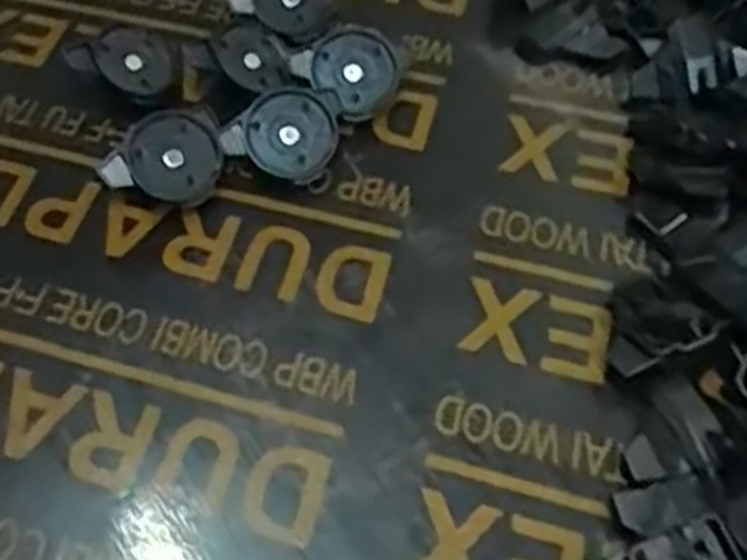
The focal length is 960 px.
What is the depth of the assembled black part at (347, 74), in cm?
47.1
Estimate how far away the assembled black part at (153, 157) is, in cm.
44.4
